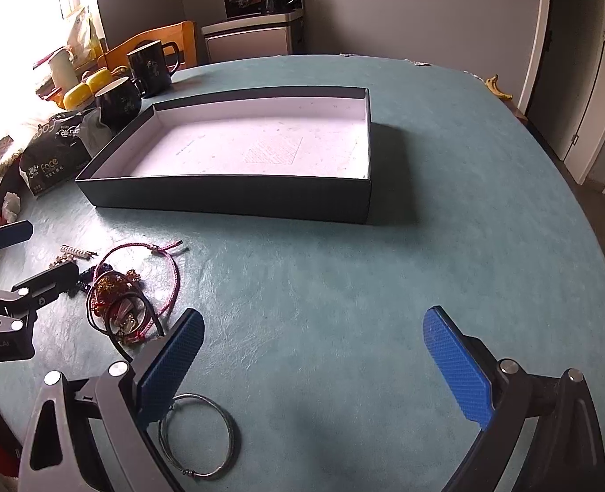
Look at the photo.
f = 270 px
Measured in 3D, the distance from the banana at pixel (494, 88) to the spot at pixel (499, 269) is 1.17 metres.
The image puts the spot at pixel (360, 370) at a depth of 0.13 metres.
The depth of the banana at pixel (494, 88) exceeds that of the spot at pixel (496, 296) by 0.66 metres.
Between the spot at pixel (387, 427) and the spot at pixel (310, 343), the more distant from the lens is the spot at pixel (310, 343).
